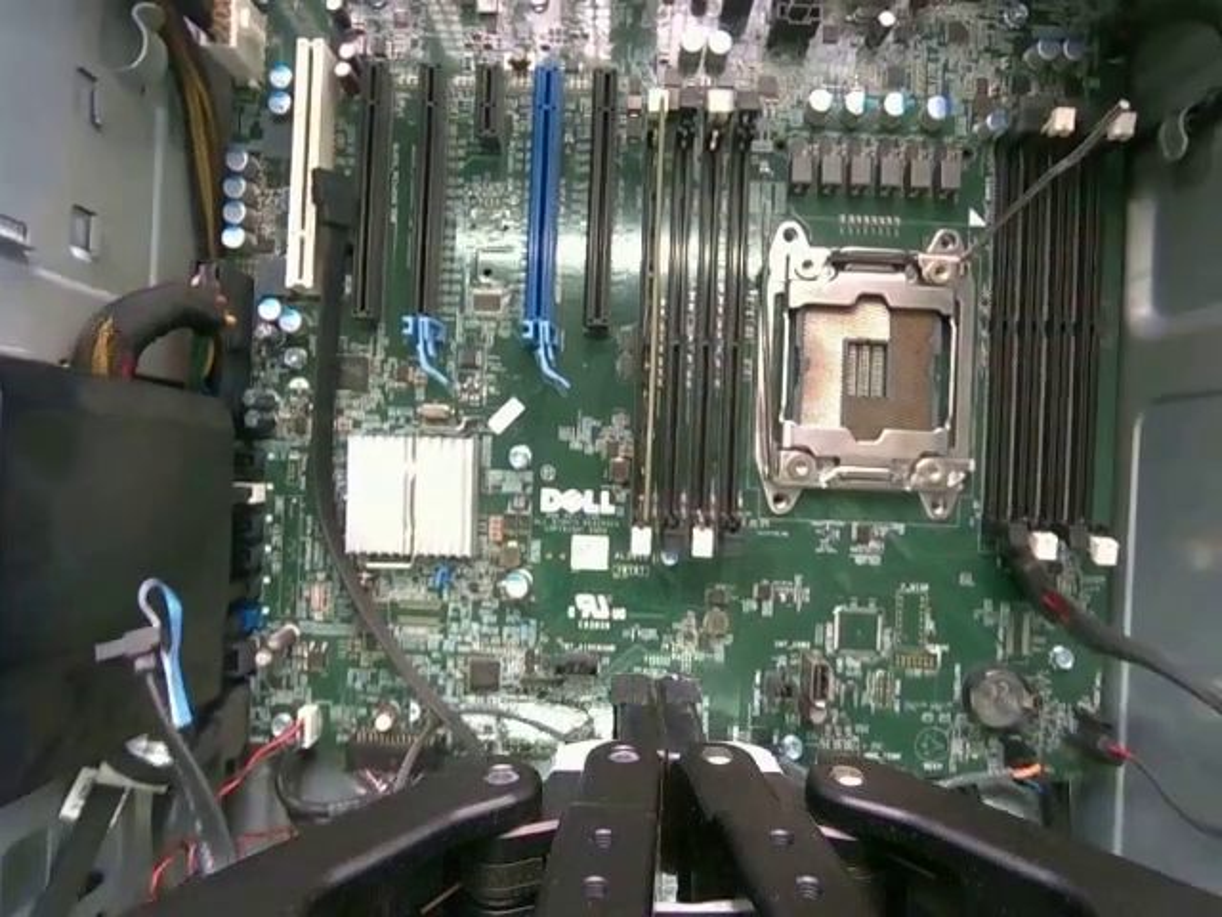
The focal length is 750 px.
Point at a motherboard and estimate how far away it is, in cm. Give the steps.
Pixel: (707, 409)
Endpoints: (251, 388), (1116, 388)
Apparent span = 1116 - 251 = 865 px
Actual span ≈ 31.1 cm
Depth = focal length · actual span / apparent span = 750 · 31.1 / 865 = 27.0 cm
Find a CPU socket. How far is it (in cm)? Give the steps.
Pixel: (863, 362)
Endpoints: (862, 489), (870, 248)
Apparent span = √((870 - 862)² + (489 - 248)²) = 241 px
Actual span ≈ 8.5 cm
Depth = focal length · actual span / apparent span = 750 · 8.5 / 241 = 26.5 cm
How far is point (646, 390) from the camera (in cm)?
26.6
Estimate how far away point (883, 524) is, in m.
0.268
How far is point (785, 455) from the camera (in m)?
0.263
